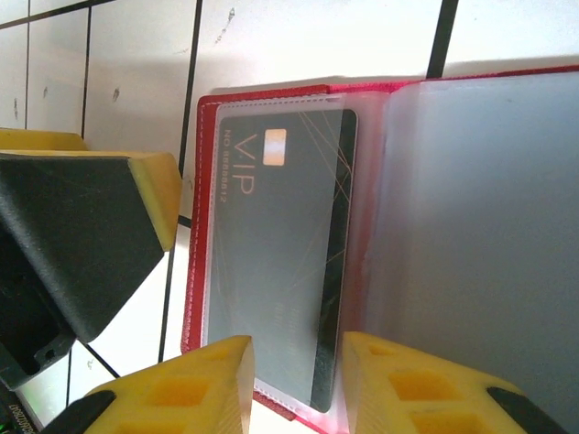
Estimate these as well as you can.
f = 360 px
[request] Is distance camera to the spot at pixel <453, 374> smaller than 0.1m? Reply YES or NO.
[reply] YES
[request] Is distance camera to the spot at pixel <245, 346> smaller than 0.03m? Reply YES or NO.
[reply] NO
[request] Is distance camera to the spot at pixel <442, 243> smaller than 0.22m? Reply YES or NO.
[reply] YES
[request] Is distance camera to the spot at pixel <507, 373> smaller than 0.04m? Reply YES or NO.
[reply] NO
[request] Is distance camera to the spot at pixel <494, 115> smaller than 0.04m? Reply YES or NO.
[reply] NO
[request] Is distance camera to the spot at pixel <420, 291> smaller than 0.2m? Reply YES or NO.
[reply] YES
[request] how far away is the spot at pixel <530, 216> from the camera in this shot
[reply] around 0.077m
